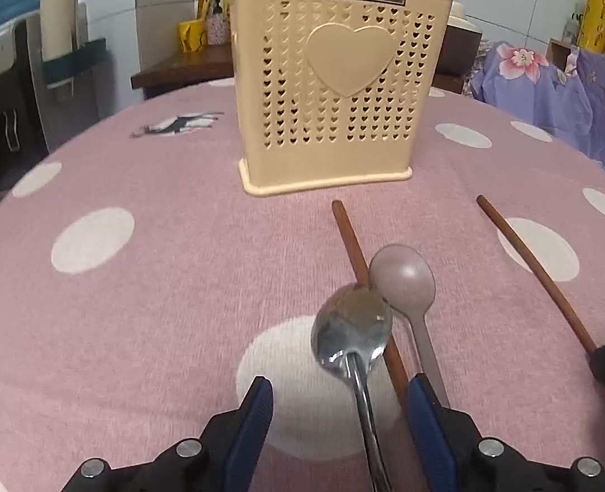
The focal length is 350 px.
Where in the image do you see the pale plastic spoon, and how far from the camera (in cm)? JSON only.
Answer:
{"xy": [405, 283], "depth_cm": 16.3}

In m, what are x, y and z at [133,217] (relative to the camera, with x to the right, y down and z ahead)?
(-0.124, -0.024, 0.230)

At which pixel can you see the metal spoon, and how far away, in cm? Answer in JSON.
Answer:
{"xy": [351, 326], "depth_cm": 14.1}

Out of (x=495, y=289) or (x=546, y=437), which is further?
(x=495, y=289)

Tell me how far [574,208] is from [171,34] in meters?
1.09

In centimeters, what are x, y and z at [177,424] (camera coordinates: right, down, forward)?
(-5.3, 7.0, 12.0)

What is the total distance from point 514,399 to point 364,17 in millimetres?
224

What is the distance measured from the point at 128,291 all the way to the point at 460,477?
18.0 centimetres

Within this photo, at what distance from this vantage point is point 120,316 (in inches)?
6.37

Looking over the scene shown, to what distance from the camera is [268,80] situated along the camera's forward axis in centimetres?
19.0

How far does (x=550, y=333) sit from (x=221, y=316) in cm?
17.8

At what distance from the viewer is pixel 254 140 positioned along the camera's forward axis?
0.22 meters

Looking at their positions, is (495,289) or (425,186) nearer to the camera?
(495,289)

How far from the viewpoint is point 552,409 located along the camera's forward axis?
0.12 m

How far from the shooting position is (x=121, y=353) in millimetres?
145

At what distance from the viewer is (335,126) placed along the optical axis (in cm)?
22.3

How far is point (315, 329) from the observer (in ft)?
0.50

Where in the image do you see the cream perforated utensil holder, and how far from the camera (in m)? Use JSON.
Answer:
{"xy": [334, 82], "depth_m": 0.199}

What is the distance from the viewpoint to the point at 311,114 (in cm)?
21.4

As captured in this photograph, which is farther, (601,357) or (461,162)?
(461,162)
